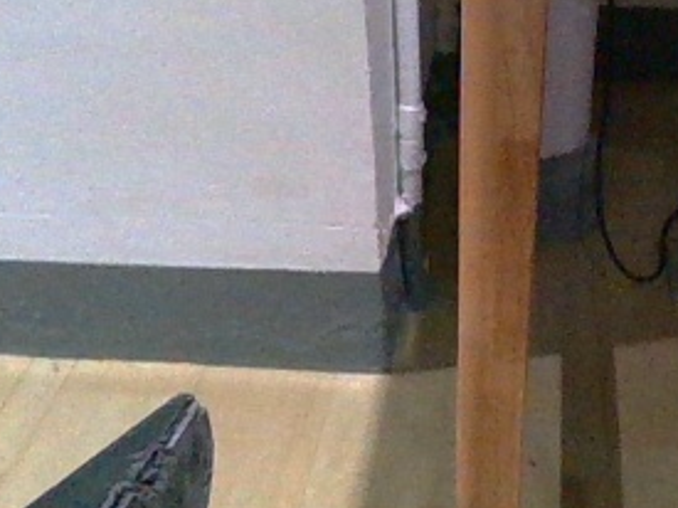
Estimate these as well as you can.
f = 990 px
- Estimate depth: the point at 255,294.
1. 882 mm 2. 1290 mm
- 1. 882 mm
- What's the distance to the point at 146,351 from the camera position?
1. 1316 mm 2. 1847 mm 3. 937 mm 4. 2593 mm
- 3. 937 mm
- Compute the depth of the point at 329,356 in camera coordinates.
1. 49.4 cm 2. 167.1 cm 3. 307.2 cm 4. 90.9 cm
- 4. 90.9 cm
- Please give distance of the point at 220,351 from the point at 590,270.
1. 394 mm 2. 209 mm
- 1. 394 mm
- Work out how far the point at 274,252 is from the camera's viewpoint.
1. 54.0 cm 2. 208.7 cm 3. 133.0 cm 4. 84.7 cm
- 4. 84.7 cm
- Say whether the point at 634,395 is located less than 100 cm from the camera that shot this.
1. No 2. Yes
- 2. Yes
